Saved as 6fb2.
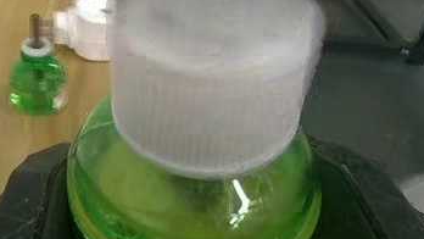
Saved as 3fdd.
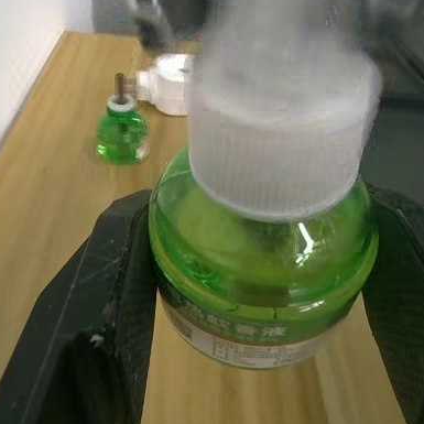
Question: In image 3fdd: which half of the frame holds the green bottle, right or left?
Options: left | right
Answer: left

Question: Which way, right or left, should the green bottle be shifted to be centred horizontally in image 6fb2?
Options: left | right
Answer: right

